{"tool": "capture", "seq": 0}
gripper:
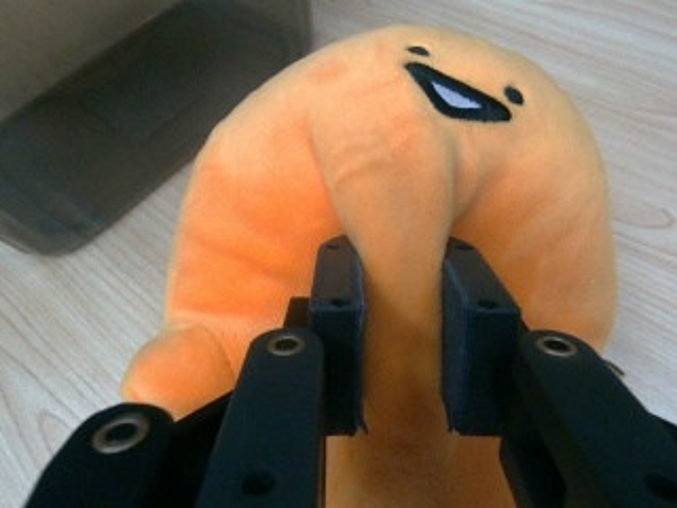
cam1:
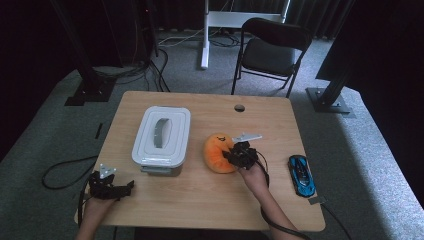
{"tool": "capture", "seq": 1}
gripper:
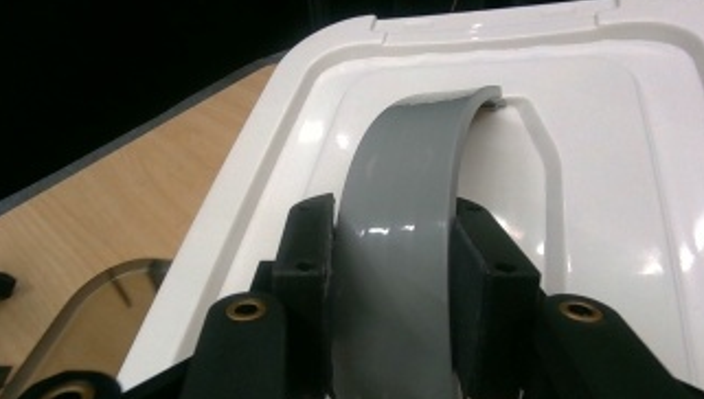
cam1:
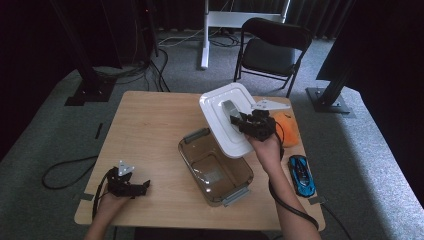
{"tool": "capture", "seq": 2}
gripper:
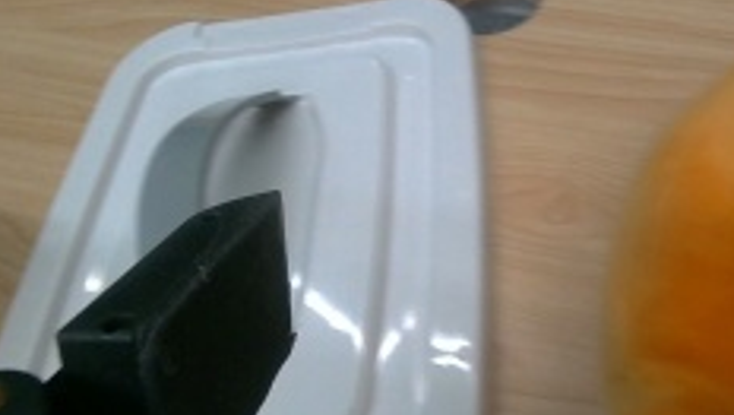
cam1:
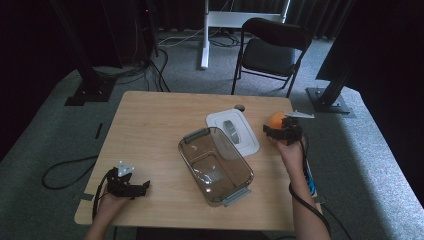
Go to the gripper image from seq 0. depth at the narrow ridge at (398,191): 0.098 metres.
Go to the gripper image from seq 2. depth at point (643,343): 0.126 metres.
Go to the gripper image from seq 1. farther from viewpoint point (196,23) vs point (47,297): Point (196,23).
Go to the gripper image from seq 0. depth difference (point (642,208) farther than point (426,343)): 0.101 metres.
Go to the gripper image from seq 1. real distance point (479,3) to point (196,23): 0.849 metres.
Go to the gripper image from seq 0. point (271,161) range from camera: 0.114 metres.
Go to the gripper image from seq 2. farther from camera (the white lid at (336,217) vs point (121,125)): Point (121,125).
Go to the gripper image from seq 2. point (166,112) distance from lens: 0.319 metres.
